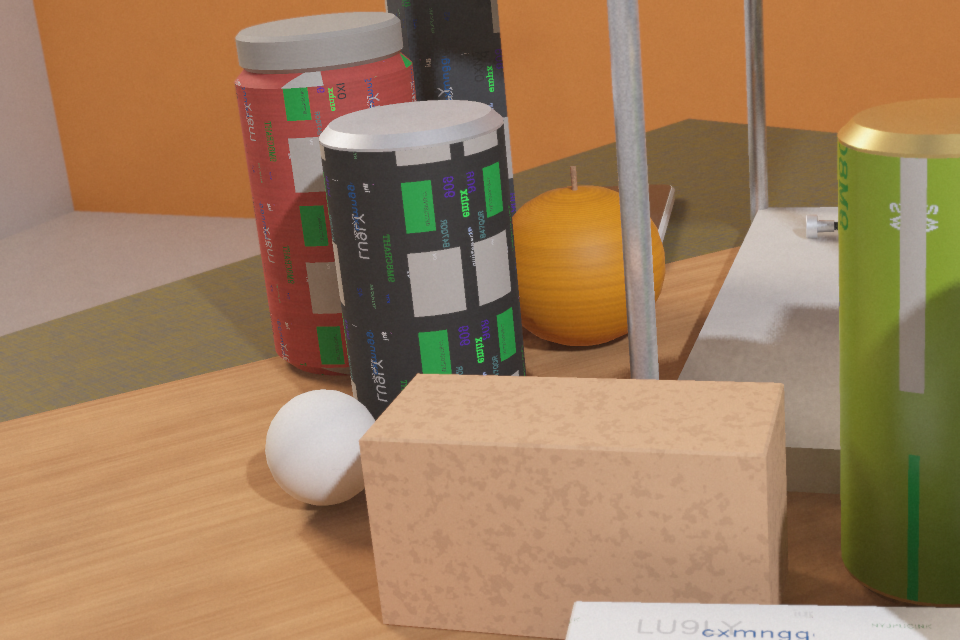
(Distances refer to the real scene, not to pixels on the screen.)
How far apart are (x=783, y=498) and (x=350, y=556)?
0.458ft

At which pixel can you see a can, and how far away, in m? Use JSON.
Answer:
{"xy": [422, 244], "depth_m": 0.472}

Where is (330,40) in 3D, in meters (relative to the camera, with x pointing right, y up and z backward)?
(-0.059, 0.111, -0.547)

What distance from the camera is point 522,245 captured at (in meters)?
0.576

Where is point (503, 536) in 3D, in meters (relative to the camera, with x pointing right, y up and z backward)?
(0.006, -0.059, -0.379)

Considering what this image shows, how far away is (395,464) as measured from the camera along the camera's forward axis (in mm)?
381

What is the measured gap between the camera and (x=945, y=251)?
1.126 feet

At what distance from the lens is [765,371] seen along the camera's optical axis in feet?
1.687

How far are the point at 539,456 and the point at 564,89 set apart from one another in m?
3.255

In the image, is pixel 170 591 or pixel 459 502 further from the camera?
pixel 170 591

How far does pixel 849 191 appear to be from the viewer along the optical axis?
1.174 ft

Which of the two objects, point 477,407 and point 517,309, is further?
point 517,309

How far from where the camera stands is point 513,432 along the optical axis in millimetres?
375

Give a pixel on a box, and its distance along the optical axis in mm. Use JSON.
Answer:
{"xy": [573, 498], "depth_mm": 369}

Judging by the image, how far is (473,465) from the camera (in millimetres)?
374

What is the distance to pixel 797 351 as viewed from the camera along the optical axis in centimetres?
53.0

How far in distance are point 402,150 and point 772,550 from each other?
18.3 cm

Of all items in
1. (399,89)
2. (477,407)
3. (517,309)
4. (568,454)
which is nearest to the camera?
(568,454)

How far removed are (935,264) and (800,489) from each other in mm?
131
